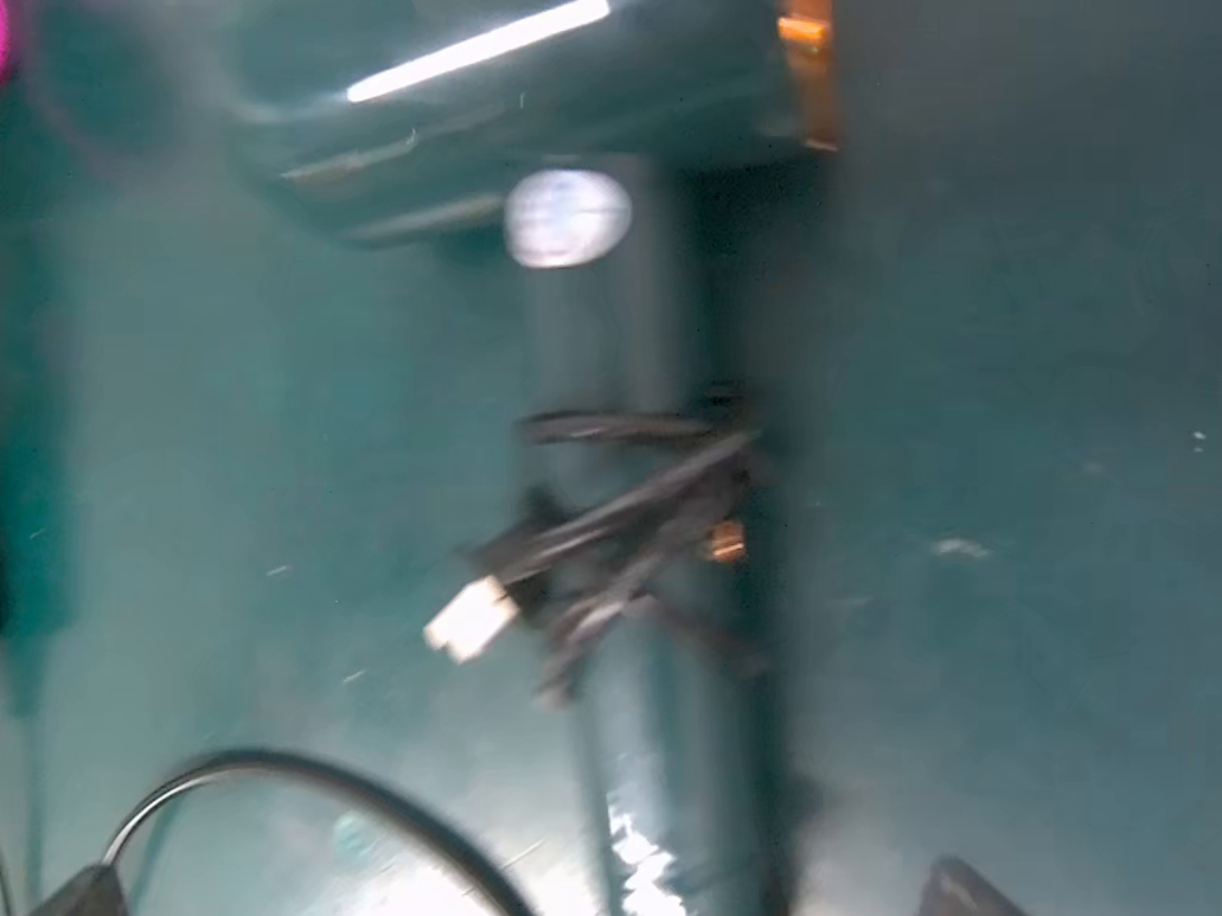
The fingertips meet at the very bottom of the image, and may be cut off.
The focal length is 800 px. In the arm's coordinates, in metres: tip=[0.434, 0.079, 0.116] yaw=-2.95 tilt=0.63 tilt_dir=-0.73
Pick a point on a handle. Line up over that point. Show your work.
Handle: pixel (678, 872)
Spot straight below the gripper: (648, 750)
Error right in the image ≈ 0.005 m
Error up in the image ≈ -0.021 m
Image right, in the arm's axes = (cos(yaw), sin(yaw)) = (cos(-2.95), sin(-2.95)) = (-0.982, -0.190)
Image up, in the arm's axes = (-sin(yaw), cos(yaw)) = (0.190, -0.982)
Move = error right · image right + error up · image up = 0.005 · (-0.982, -0.190) + (-0.021) · (0.190, -0.982) = (-0.009, 0.020) m
Goal = tip + move = (0.434, 0.079) + (-0.009, 0.020) = (0.425, 0.099) m
Distance to move = √((-0.009)² + 0.020²) = 0.022 m
Already lined up (within 0.02 m)? 0.022 ≥ 0.02, so no
